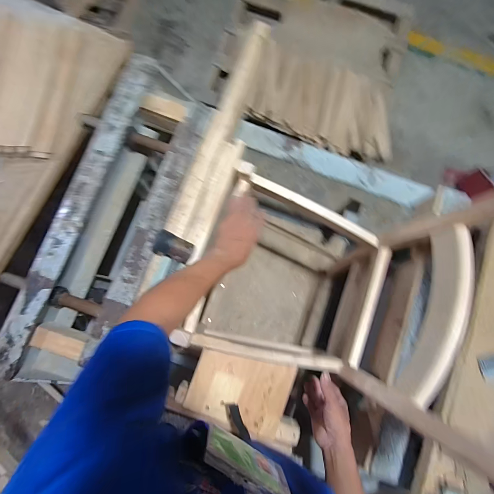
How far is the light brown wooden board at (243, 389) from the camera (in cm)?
61.5
